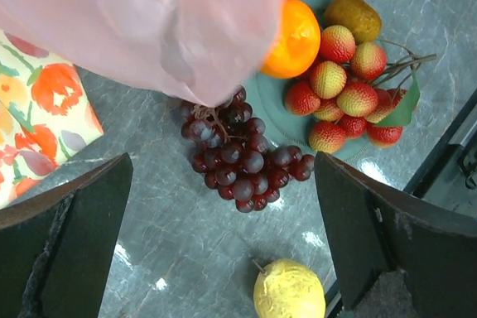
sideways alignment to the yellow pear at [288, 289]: right by 64mm
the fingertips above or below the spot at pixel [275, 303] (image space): above
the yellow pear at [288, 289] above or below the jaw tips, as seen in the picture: below
